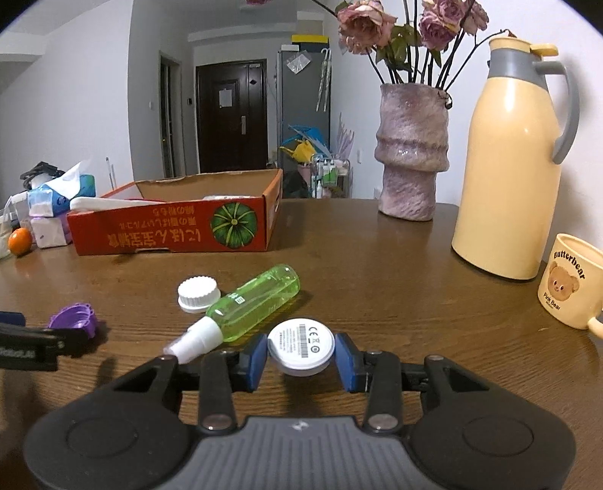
> Locate the green spray bottle and estimate the distance from the camera (mm).
x=247, y=306, 205 millimetres
> Taking depth into account, what's the distance between the point at x=343, y=149 and the point at x=296, y=161 in mm?
605 millimetres.
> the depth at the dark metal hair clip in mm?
Not in view.
> Any cardboard box in view?
Yes.
